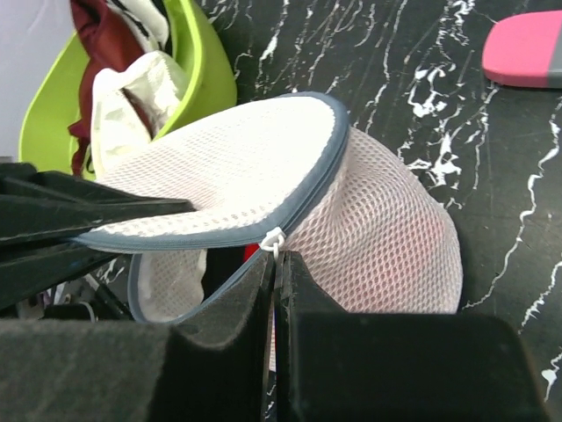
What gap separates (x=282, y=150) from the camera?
184 millimetres

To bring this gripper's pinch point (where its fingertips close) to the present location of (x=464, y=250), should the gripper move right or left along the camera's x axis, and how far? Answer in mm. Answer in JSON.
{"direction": "right", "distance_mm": 127}

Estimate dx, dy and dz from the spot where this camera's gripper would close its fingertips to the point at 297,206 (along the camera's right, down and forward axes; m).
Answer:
(0.008, -0.021, 0.000)

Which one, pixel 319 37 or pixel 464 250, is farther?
pixel 319 37

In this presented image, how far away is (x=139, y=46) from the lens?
43.9 centimetres

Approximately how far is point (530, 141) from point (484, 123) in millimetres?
33

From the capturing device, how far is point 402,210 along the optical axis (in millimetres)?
182

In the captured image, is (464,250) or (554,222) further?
(464,250)

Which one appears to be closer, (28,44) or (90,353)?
(90,353)

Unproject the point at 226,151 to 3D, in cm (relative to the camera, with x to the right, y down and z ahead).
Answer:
(-2.9, -3.2, 20.6)

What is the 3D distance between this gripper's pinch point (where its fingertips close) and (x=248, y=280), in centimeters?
4.2

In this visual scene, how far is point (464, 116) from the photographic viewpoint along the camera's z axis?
0.886 ft

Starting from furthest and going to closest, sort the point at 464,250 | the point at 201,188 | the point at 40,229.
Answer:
1. the point at 464,250
2. the point at 201,188
3. the point at 40,229

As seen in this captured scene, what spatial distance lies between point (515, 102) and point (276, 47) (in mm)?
241

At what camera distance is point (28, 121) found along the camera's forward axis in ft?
1.871

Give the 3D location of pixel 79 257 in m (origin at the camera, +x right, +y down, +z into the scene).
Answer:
(-0.077, 0.018, 0.148)

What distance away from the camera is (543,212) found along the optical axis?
0.757ft

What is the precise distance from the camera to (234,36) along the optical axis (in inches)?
17.41

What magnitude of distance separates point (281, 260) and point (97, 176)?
444 mm

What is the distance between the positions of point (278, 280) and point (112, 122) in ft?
1.354

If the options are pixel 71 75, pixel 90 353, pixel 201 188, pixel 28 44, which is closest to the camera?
pixel 90 353

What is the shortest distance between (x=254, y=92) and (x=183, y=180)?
0.758 ft

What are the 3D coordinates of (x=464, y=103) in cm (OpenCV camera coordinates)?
(13.5, -7.9, 27.2)

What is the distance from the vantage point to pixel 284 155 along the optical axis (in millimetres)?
180

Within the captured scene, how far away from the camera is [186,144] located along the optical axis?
219 mm

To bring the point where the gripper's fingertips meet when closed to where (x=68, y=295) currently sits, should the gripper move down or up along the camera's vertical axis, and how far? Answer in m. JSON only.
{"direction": "down", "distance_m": 0.103}

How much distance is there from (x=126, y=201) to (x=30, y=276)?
0.150 feet
